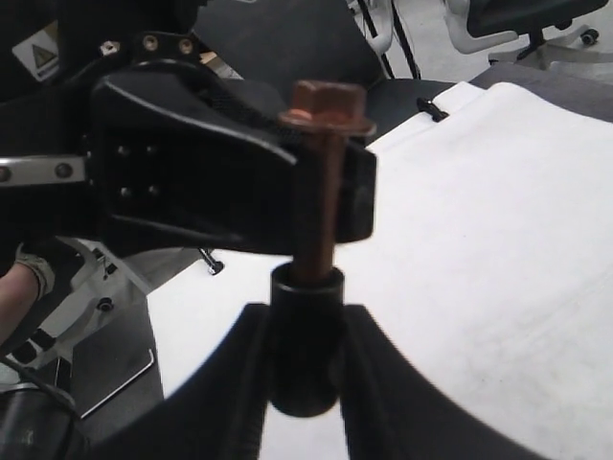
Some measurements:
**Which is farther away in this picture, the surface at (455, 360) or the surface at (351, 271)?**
The surface at (351, 271).

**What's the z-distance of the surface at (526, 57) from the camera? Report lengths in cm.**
181.8 centimetres.

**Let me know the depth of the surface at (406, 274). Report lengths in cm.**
50.2 centimetres.

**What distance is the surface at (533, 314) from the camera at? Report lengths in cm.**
40.5 centimetres.

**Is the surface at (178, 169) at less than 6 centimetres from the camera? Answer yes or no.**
No.

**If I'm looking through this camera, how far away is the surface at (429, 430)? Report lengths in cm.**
6.7 centimetres.

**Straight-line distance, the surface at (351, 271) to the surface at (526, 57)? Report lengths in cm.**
163.6 centimetres.

